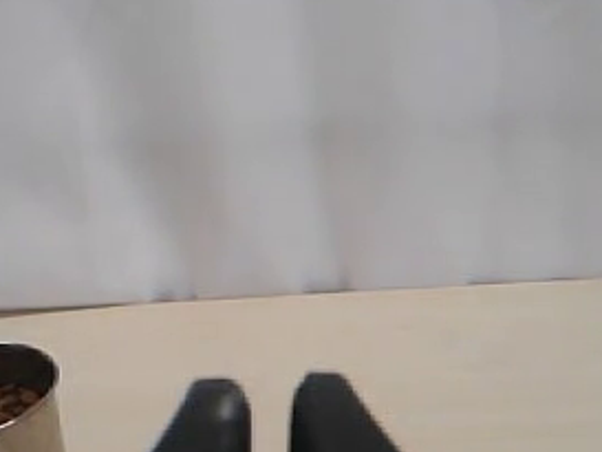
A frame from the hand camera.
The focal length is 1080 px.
In the actual world, pixel <589, 56> is how far from pixel <559, 82>? Answer in millimetres. 25
Depth of pixel <177, 340> from the viewer? Answer in millimetres. 691
For this image, determine the depth of pixel <62, 274>. Answer in millimetres. 741
Where along the depth axis is pixel <294, 320>, counting from the camera? Answer in millimetres. 713
please estimate depth for pixel <589, 56>
Answer in millimetres. 706
Depth to pixel <104, 285>, please. Answer in millimetres. 747
How far do you reckon pixel <106, 287> is from pixel <294, 320>? Answer in millimetres. 136
Roughly how far is pixel <62, 274> from pixel <177, 340> in the actual scene? Answer in millimetres. 107
